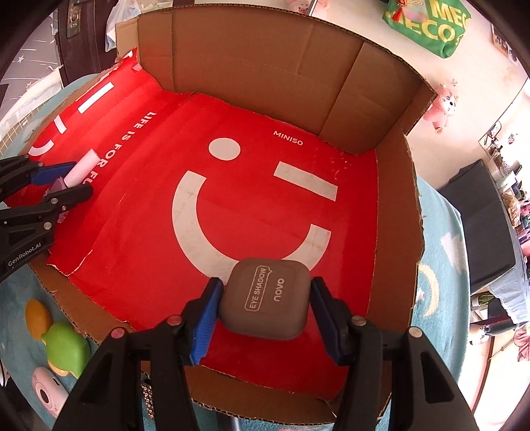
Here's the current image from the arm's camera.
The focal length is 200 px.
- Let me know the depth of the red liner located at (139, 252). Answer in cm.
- I'd estimate 13.2 cm.
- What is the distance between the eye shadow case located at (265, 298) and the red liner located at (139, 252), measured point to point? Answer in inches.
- Somewhere around 4.0 in.
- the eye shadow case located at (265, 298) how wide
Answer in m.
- roughly 0.047 m
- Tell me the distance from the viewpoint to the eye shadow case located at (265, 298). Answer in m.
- It's about 0.101 m away.
